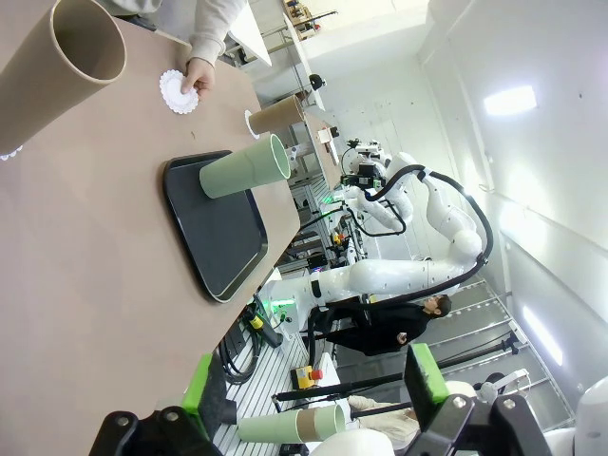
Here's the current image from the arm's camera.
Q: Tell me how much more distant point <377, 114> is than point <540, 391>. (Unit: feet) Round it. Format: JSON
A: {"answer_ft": 8}
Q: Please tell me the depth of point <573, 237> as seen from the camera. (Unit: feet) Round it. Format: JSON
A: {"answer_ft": 7}
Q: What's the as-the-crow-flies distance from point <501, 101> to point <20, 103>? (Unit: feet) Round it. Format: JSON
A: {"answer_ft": 11}
